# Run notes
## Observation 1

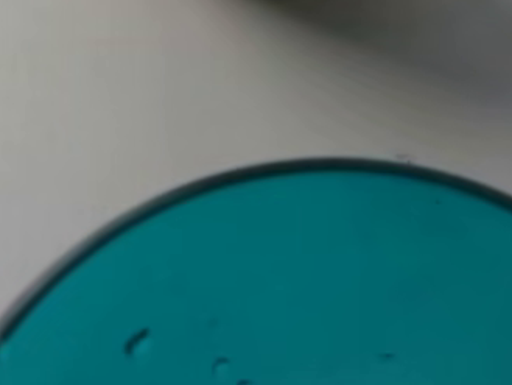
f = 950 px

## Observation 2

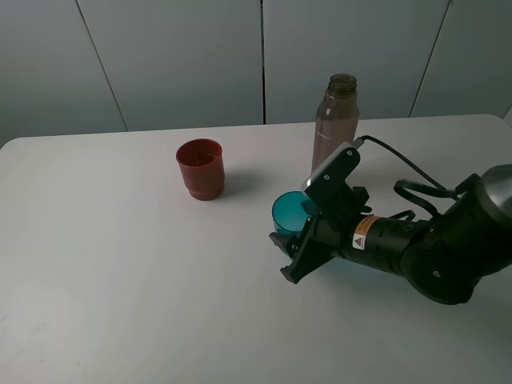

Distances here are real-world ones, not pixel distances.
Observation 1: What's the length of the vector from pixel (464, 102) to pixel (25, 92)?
110 mm.
